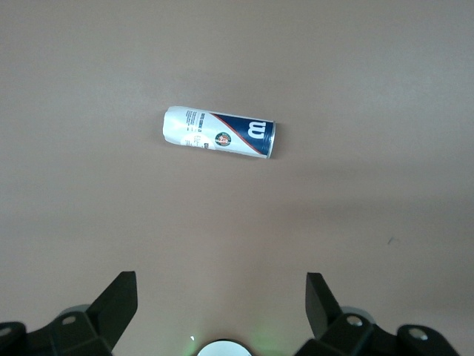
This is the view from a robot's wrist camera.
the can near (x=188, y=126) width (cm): 7.0
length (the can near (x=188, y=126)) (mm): 208
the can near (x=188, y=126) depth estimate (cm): 53.5
